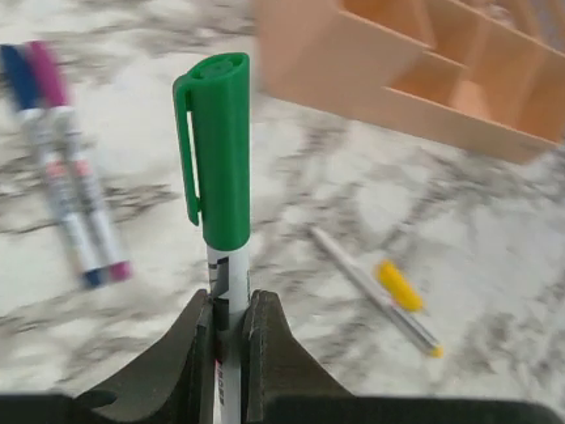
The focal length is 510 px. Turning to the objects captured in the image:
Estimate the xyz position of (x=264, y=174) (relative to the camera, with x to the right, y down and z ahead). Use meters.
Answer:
(-0.012, -0.025, 0.347)

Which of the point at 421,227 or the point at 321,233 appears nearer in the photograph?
the point at 321,233

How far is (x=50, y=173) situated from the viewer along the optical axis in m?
0.256

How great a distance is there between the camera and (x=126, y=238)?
27.3cm

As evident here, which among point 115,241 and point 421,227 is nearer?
point 115,241

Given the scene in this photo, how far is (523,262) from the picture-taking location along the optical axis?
47.8 centimetres

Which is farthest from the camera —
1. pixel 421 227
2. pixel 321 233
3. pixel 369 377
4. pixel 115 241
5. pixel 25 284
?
pixel 421 227

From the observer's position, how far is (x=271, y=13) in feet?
1.245

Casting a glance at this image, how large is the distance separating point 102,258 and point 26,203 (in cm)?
4.6

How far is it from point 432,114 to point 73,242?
30.7cm

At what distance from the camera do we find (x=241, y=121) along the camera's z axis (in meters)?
0.100

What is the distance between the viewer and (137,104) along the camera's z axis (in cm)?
31.4

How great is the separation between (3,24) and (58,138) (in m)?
0.077

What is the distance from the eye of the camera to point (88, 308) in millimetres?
247

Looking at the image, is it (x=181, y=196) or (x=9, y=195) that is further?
(x=181, y=196)

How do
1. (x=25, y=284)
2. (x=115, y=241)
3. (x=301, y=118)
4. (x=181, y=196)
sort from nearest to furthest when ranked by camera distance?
(x=25, y=284)
(x=115, y=241)
(x=181, y=196)
(x=301, y=118)

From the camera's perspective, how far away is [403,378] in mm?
341

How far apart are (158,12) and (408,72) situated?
7.92 inches

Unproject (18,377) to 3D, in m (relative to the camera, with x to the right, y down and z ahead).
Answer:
(-0.117, 0.073, 0.218)

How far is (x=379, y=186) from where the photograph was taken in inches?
16.06

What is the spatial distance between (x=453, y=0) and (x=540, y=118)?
0.661ft

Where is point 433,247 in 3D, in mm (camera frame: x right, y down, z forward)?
(120, 29, 413)

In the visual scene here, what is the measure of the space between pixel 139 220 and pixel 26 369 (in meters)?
0.097
